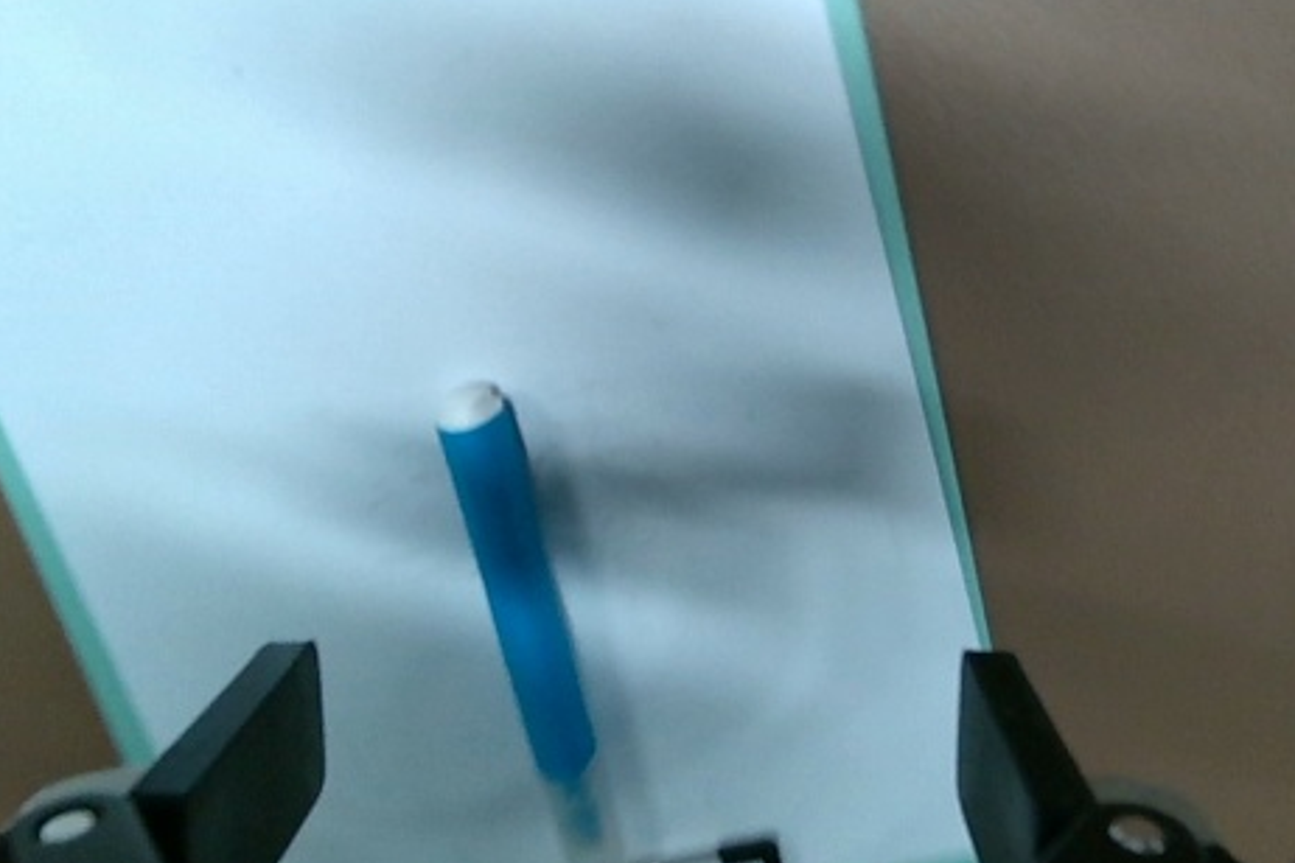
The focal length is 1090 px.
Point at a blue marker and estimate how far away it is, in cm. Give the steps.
Pixel: (480, 438)
Endpoints: (499, 639), (564, 620)
Apparent size = √((564 - 499)² + (639 - 620)²) = 68 px
Actual size ≈ 1.5 cm
Depth = focal length × actual size / apparent size = 1090 × 1.5 / 68 = 24.0 cm
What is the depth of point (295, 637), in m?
0.265
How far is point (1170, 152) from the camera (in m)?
0.233
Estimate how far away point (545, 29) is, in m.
0.227
